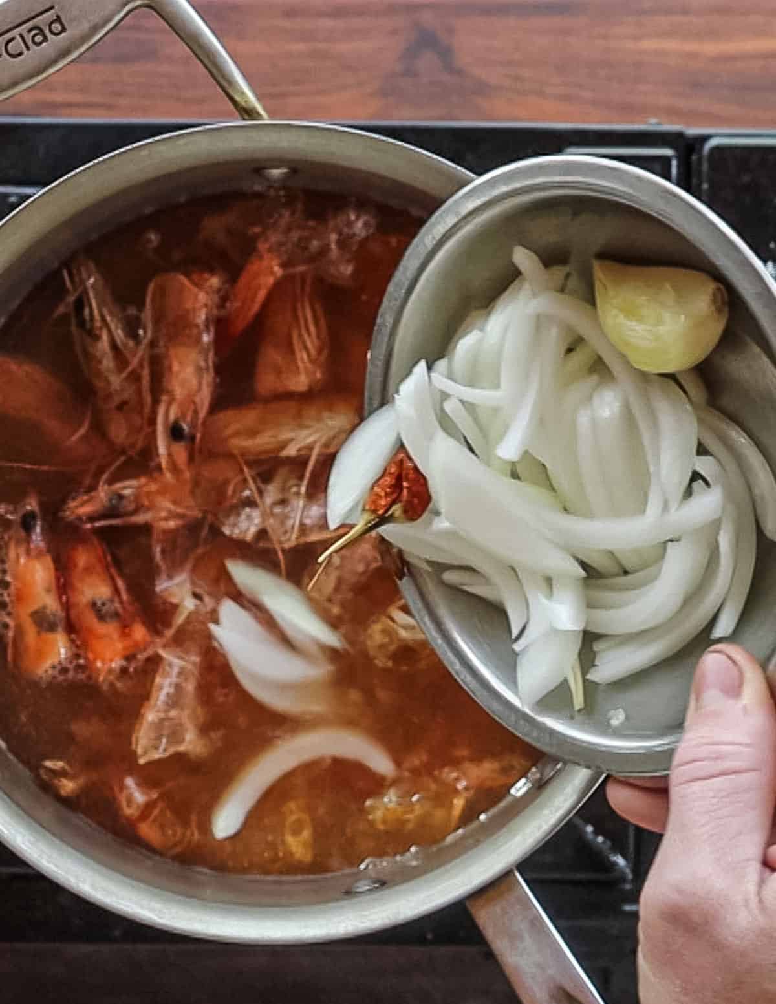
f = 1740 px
How far does the onion slice in broth at <287, 763> sit from the shrimp shell at <282, 426>, in inches? Answer in JSON.
=> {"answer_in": 3.7}
distance camera the spot at pixel <441, 450>
Use inches. Answer in JSON.
=> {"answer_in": 17.0}
How far back from the lens is the sliced white onion at <683, 619>, in inches? Answer in JSON.
=> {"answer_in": 17.2}
Distance from camera to the shrimp shell at <282, 426>: does it exceed 50 inches? Answer in JSON.
=> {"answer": false}
Estimate how far the sliced white onion at <683, 619> lies from the spot at pixel <304, 200> in the physical scene. Use inches. Answer in JSON.
=> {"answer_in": 6.0}
The onion slice in broth at <287, 763> is how far from the camera, in inches? Answer in JSON.
=> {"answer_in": 19.3}
